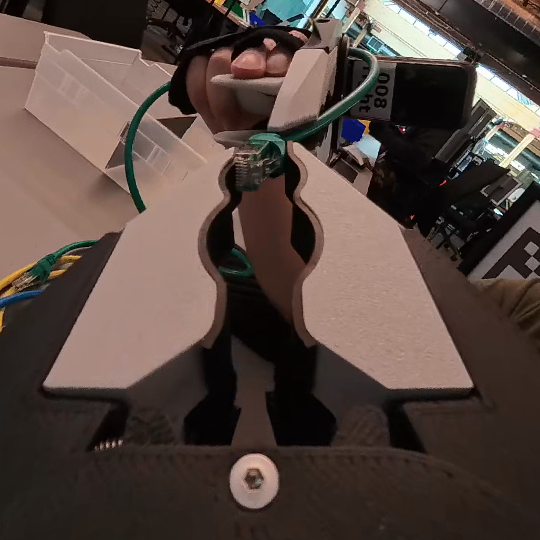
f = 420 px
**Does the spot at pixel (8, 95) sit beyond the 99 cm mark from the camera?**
No

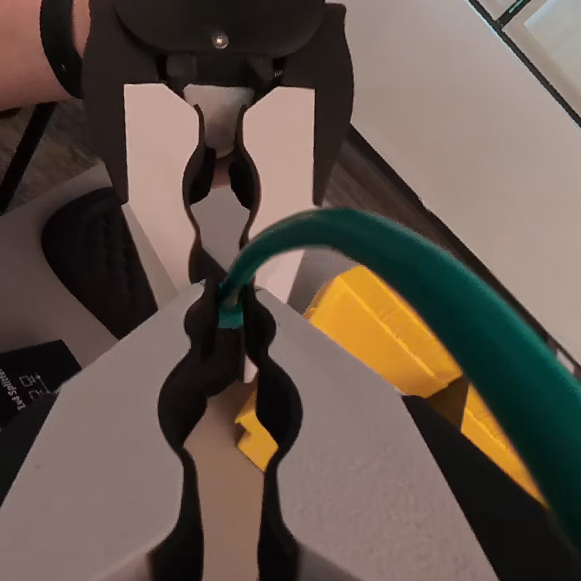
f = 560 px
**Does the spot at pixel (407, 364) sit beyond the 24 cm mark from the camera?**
Yes

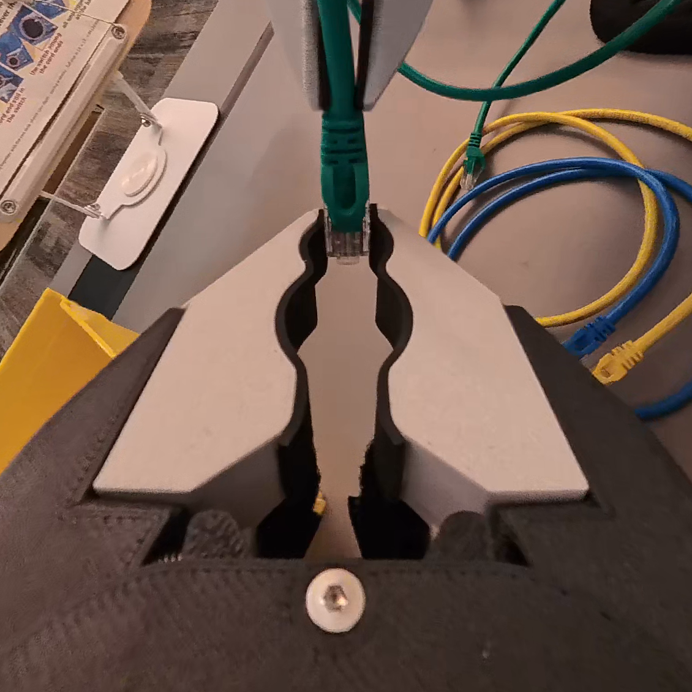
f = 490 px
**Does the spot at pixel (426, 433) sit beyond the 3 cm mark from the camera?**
Yes

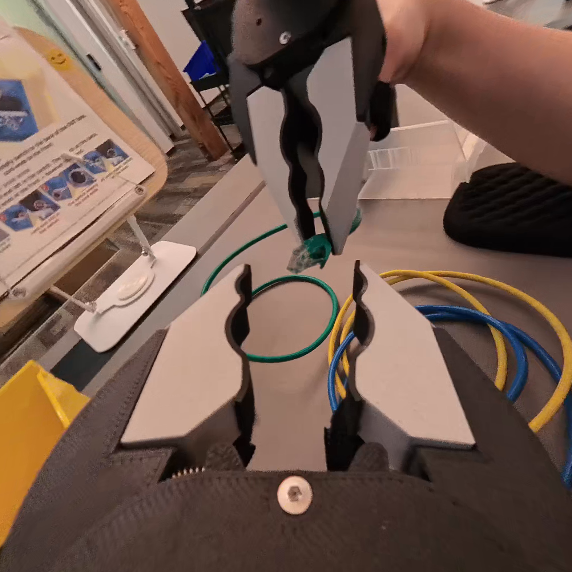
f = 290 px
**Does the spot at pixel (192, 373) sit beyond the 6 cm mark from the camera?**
Yes

